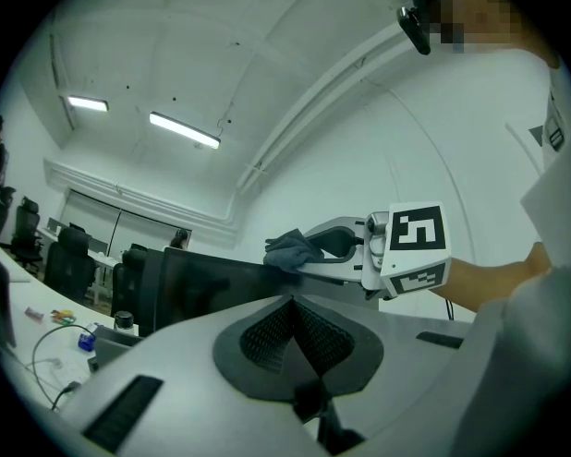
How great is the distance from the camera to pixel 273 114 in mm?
1847

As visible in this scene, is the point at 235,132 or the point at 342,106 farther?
the point at 235,132

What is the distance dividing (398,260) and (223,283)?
0.20m

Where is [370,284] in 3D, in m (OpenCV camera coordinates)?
(0.098, 0.065, 0.138)

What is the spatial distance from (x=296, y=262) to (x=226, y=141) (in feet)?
9.95

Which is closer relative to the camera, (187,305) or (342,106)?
(187,305)

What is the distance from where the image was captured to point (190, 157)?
262.4 centimetres

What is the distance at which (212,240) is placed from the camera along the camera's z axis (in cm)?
304.1

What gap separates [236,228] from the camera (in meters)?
3.18

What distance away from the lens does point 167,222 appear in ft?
8.73

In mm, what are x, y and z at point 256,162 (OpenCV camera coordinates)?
(-491, -1096, 2181)

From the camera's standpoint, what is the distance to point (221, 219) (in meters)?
2.71

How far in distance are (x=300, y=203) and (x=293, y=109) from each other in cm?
108.9

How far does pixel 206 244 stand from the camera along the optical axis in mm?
2957

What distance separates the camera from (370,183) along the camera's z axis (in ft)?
2.86

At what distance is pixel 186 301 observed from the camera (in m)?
0.14

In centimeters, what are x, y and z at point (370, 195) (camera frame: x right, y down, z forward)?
(58.1, -23.0, 85.4)

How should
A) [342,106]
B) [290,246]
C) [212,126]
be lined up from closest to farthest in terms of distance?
[290,246] → [342,106] → [212,126]

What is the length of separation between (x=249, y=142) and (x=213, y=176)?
1.20 m

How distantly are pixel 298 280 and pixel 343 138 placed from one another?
1.56m

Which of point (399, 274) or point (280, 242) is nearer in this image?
point (399, 274)

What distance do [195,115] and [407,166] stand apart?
10.038 feet

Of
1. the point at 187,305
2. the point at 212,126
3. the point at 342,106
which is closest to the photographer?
the point at 187,305
